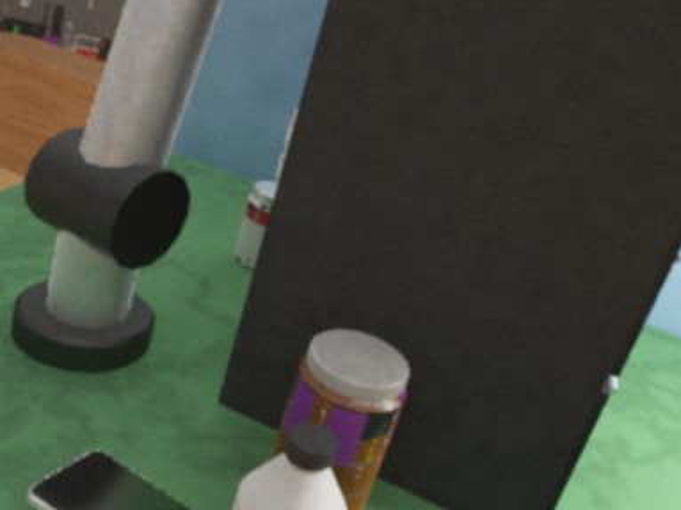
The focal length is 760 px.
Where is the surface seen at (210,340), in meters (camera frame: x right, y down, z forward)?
(-0.140, 0.093, 0.839)

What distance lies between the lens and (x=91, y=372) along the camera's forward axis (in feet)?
2.388

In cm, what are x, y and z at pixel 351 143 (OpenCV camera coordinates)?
(0.9, -9.2, 62.0)

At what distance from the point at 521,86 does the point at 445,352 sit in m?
0.231

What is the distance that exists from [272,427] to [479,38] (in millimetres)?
401

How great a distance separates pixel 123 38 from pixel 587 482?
62.9 centimetres

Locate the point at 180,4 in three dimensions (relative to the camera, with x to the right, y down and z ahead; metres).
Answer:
(-0.134, -0.211, 0.645)

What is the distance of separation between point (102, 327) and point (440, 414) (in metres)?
0.329

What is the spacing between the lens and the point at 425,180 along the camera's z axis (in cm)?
60.7

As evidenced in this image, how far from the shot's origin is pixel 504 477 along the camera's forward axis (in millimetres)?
657

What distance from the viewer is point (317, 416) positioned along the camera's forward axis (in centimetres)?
56.0

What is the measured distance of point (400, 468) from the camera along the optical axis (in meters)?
0.690

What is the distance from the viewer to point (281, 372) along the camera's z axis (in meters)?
0.705

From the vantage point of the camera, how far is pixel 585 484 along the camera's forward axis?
0.783m

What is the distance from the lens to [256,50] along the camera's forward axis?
1.299m

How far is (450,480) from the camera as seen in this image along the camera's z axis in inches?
26.63
